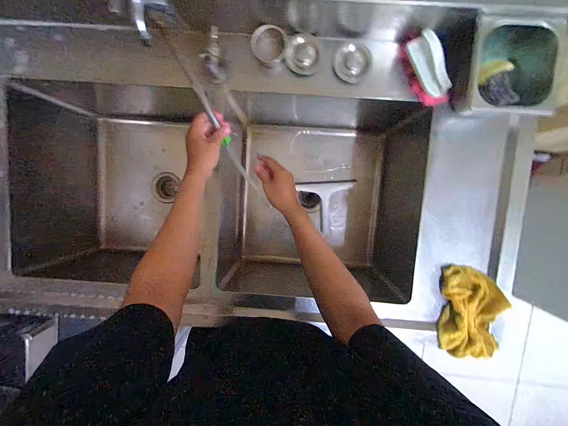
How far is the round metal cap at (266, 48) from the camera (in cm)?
53.7
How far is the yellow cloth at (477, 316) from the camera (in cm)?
58.8
